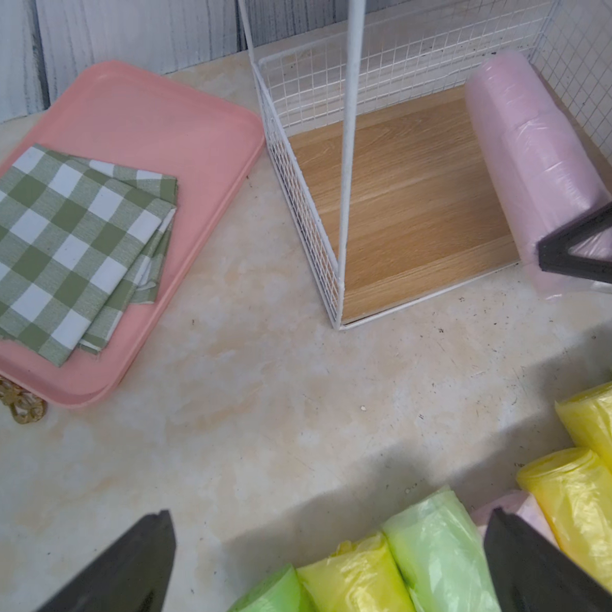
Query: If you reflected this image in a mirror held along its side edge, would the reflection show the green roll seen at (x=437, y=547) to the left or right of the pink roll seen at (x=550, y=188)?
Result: right
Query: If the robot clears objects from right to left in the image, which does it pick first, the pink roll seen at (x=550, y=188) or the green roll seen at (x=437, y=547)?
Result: the pink roll
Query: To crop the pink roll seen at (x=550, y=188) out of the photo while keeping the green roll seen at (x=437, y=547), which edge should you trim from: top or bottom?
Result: top
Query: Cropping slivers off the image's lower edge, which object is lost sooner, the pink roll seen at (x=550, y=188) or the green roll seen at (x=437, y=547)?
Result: the green roll
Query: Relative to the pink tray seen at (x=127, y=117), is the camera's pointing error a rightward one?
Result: yes
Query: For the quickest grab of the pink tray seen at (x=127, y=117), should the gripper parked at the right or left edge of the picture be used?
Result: left
